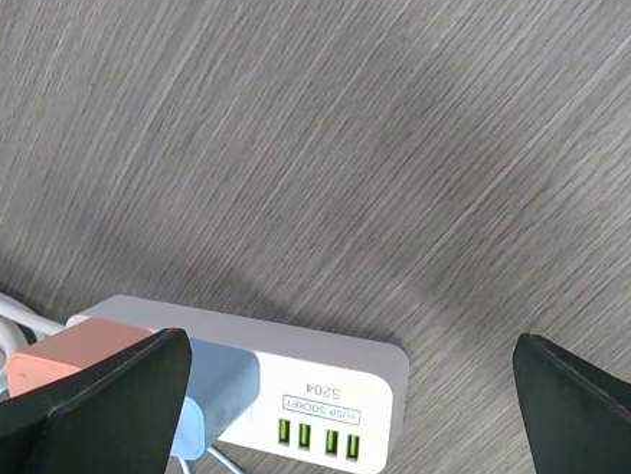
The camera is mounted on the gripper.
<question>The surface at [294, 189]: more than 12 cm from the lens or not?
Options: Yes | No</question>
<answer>Yes</answer>
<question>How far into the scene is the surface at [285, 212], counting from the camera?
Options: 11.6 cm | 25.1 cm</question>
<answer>25.1 cm</answer>
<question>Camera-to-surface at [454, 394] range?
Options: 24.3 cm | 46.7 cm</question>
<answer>24.3 cm</answer>
